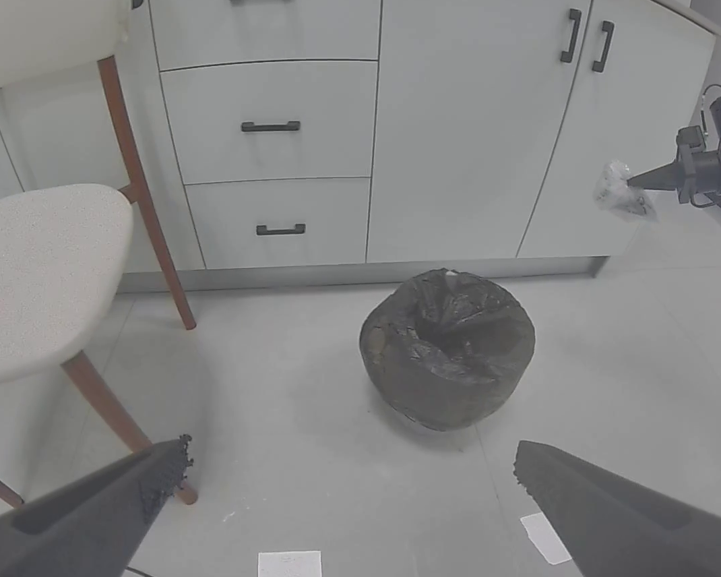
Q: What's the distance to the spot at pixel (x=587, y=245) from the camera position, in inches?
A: 34.5 in
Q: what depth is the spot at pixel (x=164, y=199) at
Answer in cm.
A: 64.1 cm
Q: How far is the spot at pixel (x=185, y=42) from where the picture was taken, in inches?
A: 17.9 in
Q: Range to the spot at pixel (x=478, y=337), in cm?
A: 56.8 cm
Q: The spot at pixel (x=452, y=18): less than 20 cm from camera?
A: No
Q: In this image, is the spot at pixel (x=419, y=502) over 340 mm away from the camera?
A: Yes
